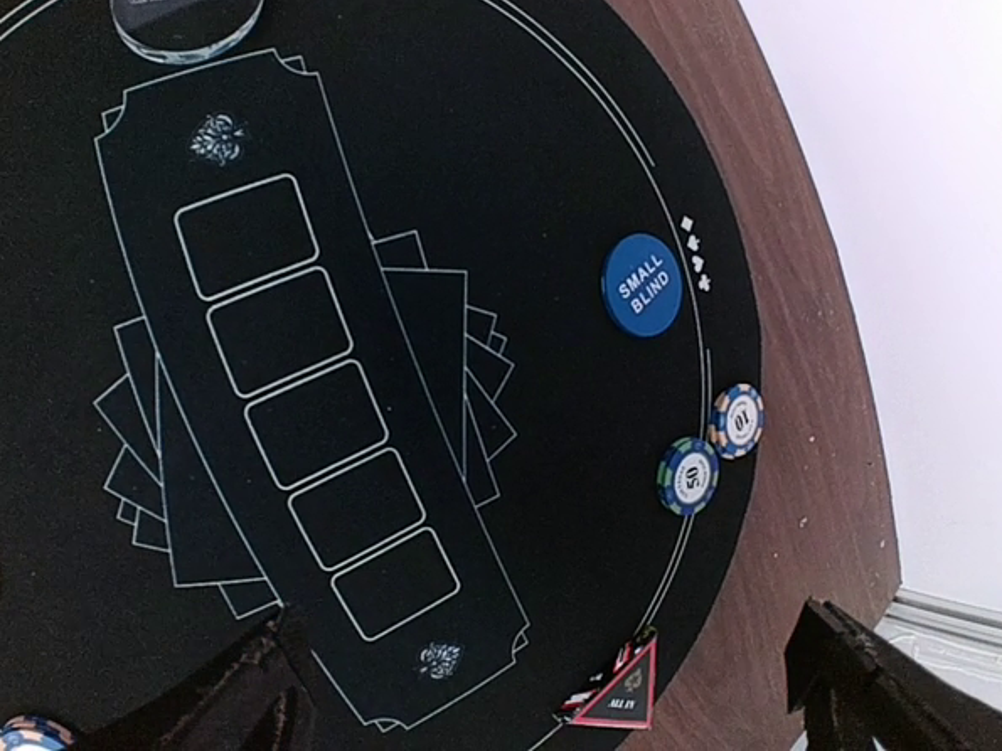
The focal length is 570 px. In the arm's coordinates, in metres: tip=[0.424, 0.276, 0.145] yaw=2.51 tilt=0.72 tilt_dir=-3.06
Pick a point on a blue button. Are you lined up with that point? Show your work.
Blue button: at (642, 271)
Spot straight below the gripper: (364, 503)
Offset right in the image ≈ 0.130 m
Offset up in the image ≈ 0.093 m
Image right, in the arm's axes = (cos(yaw), sin(yaw)) = (cos(2.51), sin(2.51)) = (-0.807, 0.590)
Image up, in the arm's axes = (-sin(yaw), cos(yaw)) = (-0.590, -0.807)
Move = offset right × image right + offset up × image up = 0.130 × (-0.807, 0.590) + 0.093 × (-0.590, -0.807) = (-0.160, 0.002) m
New position = tip + move = (0.424, 0.276) + (-0.160, 0.002) = (0.264, 0.278) m
Length of the move = √((-0.160)² + 0.002²) = 0.160 m
Lined up (within 0.02 m)? 0.160 ≥ 0.02, so no
